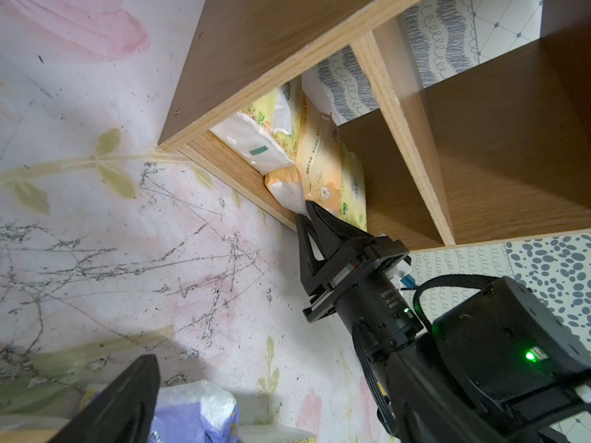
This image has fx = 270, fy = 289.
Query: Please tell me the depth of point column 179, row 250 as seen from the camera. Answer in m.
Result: Depth: 0.214 m.
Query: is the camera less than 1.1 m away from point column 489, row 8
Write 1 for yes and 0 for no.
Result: 1
